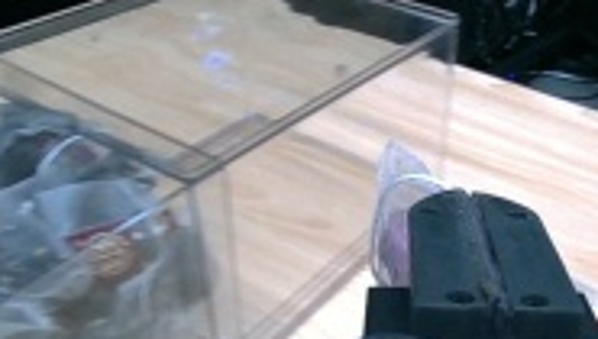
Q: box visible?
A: yep
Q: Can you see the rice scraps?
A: nope
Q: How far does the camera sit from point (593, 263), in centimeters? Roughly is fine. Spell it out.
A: thirty-six centimetres
